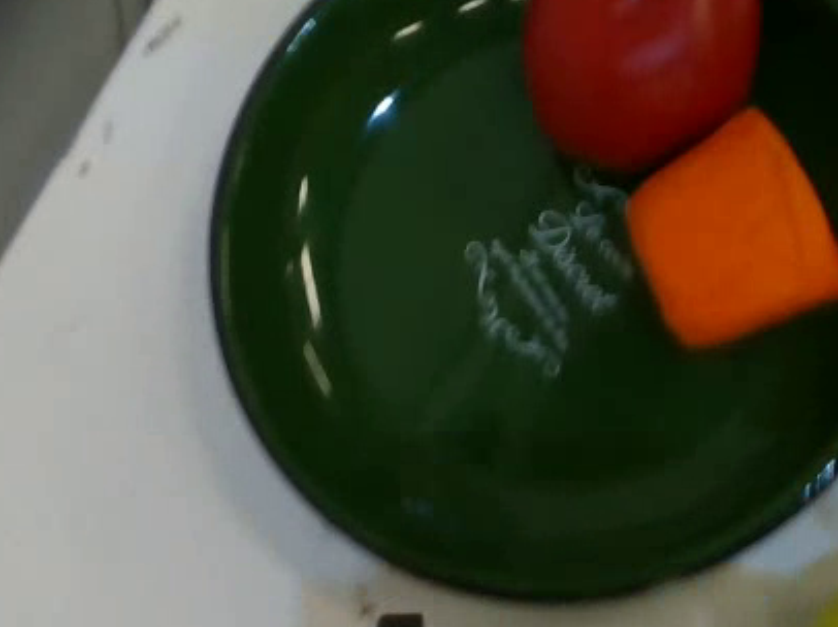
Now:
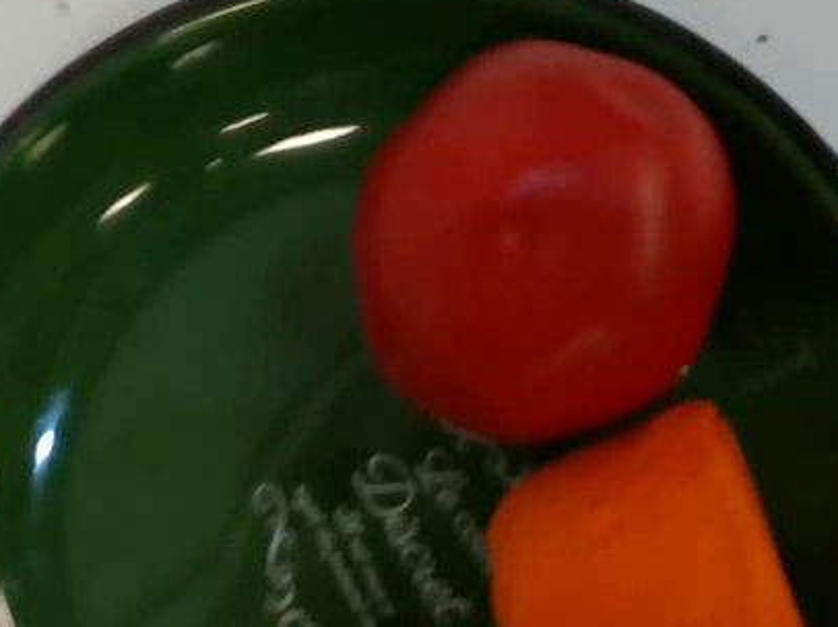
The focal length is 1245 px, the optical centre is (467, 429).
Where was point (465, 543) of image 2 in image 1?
[608, 259]
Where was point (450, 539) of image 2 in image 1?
[598, 258]
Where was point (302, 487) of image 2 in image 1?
[496, 240]
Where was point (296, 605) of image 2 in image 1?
[499, 316]
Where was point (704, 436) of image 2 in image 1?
[755, 116]
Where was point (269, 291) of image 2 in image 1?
[462, 119]
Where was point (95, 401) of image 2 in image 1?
[355, 205]
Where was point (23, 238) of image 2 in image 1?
[306, 97]
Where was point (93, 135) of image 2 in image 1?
[348, 22]
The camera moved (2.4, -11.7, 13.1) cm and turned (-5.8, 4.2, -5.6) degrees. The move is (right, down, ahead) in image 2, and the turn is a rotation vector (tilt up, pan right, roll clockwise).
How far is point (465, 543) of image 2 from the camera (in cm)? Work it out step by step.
Match in image 1: (608, 259)
Lens distortion: small
With the camera's turn undone = (608, 259) rotated by (5.8, -4.2, 5.6) degrees = (540, 140)
Shift in y = 140 − 543 = -403 px
Pixels from centre = 140 − 429 = -289 px
Depth = (focal length × move down − pixels from centre × move ahead) / shift = (1245 × (-11.7) − (-289) × 13.1) / (-403) = (-14566.5 − (-3785.9)) / (-403) = -10780.6 / (-403) = 26.8 cm
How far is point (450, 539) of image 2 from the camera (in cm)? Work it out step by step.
Match in image 1: (598, 258)
Lens distortion: small
With the camera's turn undone = (598, 258) rotated by (5.8, -4.2, 5.6) degrees = (530, 138)
Shift in y = 138 − 539 = -401 px
Pixels from centre = 138 − 429 = -291 px
Depth = (focal length × move down − pixels from centre × move ahead) / shift = (1245 × (-11.7) − (-291) × 13.1) / (-401) = (-14566.5 − (-3812.1)) / (-401) = -10754.4 / (-401) = 26.8 cm
